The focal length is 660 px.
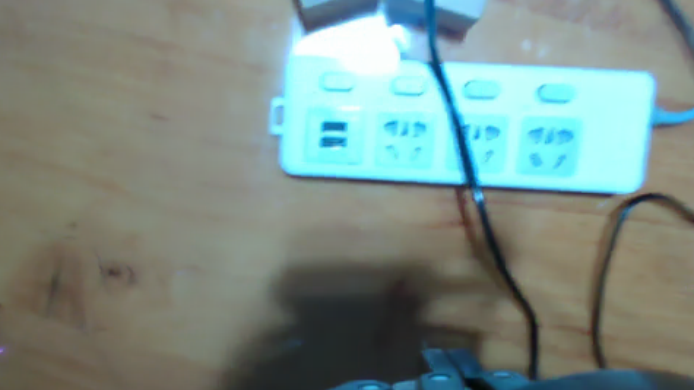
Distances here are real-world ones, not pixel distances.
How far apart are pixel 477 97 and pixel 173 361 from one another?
25.4 centimetres

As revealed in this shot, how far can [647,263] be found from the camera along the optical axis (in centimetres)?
42.6

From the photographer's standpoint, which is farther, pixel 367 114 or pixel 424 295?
pixel 424 295

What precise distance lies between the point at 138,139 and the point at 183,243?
0.072 meters

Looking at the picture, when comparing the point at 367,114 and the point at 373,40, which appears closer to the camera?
the point at 367,114

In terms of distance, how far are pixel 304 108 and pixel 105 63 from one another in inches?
5.25

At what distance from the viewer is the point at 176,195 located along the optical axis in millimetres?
422

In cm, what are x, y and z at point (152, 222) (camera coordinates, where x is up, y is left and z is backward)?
(-1.8, 12.5, -42.2)

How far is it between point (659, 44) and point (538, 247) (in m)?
0.146

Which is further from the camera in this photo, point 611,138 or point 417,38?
point 417,38

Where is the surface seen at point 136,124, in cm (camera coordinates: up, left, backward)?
(4.4, 13.4, -41.9)

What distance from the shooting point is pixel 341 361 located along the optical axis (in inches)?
16.89

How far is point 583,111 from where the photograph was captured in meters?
0.388

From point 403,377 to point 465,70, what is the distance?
0.199m

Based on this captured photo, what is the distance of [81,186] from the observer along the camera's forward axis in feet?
1.379

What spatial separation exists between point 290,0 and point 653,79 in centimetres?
23.2

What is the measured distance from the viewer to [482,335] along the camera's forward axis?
0.429 meters

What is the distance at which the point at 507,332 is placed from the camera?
43.0 centimetres

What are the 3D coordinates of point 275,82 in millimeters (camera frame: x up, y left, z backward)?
(71, 45, -418)

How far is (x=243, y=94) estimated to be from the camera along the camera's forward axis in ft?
1.372

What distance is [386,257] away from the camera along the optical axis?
1.396ft
